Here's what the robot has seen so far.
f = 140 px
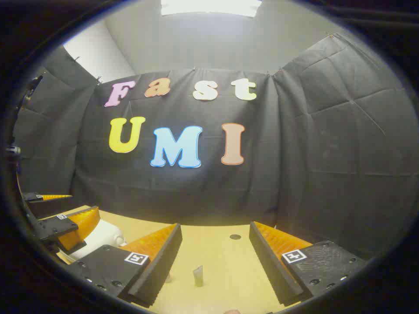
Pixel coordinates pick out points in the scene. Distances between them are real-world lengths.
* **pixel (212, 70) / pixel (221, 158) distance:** 36.1 in
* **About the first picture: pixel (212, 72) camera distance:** 41.0 in
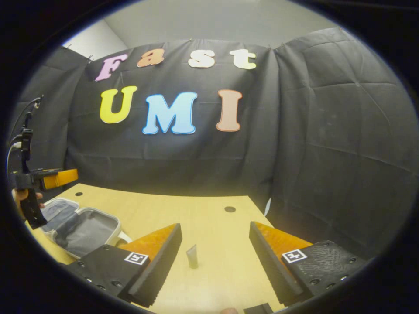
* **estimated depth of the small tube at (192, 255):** 9.2 in
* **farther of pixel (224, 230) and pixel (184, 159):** pixel (184, 159)
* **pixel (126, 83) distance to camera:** 30.9 in
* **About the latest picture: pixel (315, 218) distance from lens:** 19.4 in
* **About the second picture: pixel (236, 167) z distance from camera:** 33.8 in
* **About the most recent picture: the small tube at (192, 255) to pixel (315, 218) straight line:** 25.4 in
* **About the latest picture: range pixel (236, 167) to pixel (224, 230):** 19.0 in
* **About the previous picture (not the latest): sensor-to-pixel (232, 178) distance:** 33.8 in
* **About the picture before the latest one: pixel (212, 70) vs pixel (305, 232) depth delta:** 20.9 in
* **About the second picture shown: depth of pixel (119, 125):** 31.8 in
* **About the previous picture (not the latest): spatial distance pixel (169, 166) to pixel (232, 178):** 16.3 in
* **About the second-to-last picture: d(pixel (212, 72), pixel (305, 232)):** 59.5 in
